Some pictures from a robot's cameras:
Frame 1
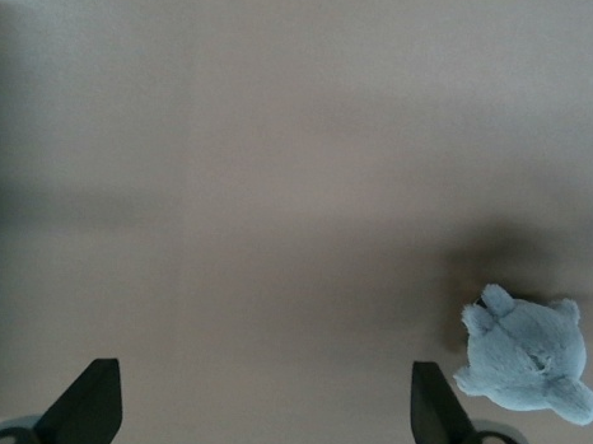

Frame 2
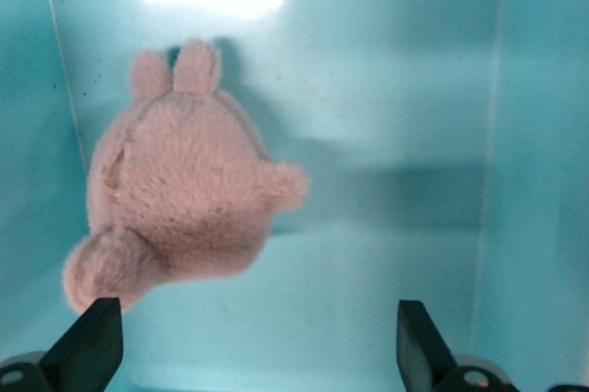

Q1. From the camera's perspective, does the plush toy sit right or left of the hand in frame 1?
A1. right

